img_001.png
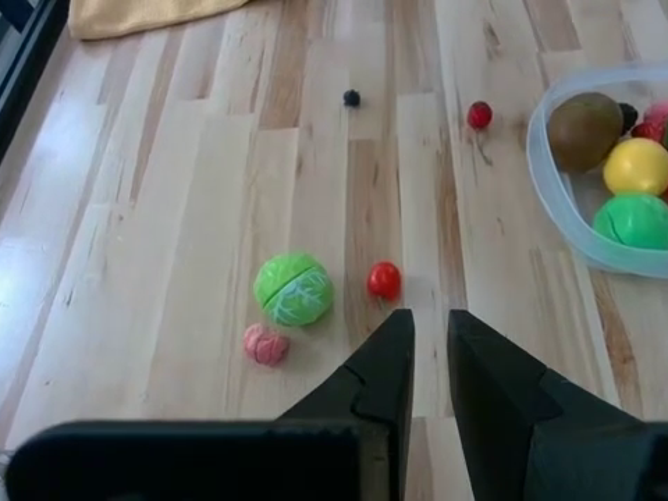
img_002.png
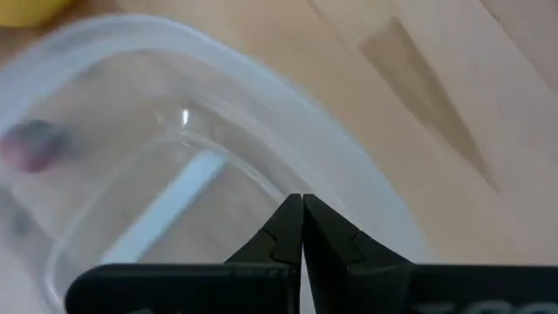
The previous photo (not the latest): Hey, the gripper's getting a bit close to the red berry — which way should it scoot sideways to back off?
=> left
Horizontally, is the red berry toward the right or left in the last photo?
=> left
